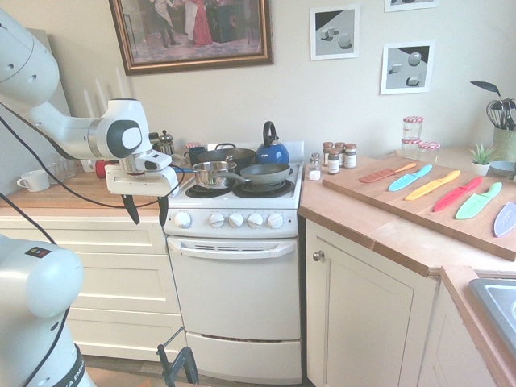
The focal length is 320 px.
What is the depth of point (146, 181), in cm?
84.2
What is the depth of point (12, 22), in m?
0.446
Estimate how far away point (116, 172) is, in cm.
85.3
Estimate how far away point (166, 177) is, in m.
0.815
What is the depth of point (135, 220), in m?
0.917
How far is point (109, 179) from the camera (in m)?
0.867
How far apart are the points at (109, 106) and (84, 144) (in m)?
0.114
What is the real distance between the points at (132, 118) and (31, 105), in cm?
24.6
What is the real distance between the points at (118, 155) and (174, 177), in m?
0.171
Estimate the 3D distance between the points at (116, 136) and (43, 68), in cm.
20.9
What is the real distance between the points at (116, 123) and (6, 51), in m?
0.262
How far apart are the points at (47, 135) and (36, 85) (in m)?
0.204
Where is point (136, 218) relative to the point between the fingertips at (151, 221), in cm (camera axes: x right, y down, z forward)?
-4.2, -0.9, -0.1
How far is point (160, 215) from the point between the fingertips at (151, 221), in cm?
5.3
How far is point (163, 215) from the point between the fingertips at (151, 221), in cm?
6.0
